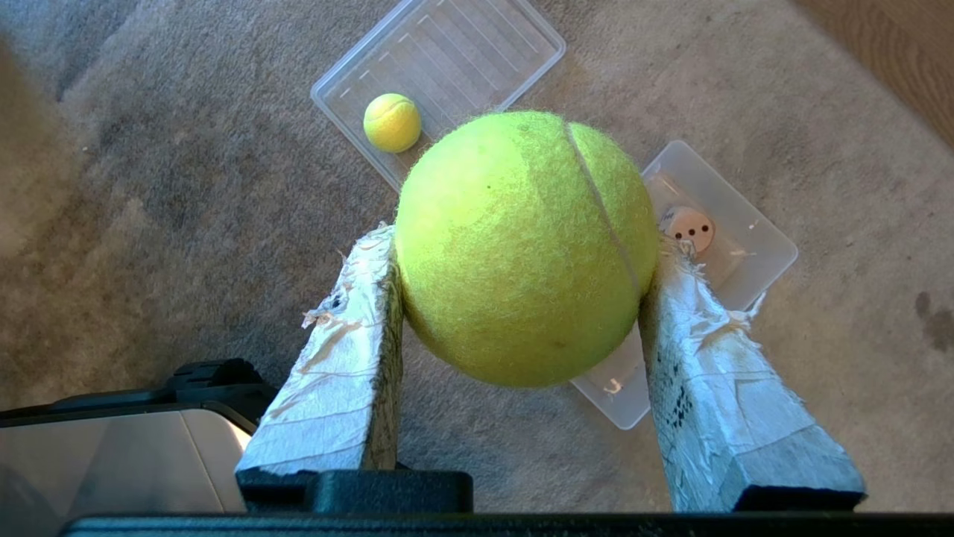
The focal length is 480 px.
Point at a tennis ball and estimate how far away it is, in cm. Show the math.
Location: (392, 118)
Edge pixels: (392, 93), (392, 152)
Size in the image = 152 - 93 = 59 px
Actual size: about 6.5 cm
Distance from the camera = focal length * actual size / size in the image = 480 * 6.5 / 59 = 52.9 cm
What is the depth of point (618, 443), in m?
0.575
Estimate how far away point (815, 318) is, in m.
0.560
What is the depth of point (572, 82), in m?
0.576
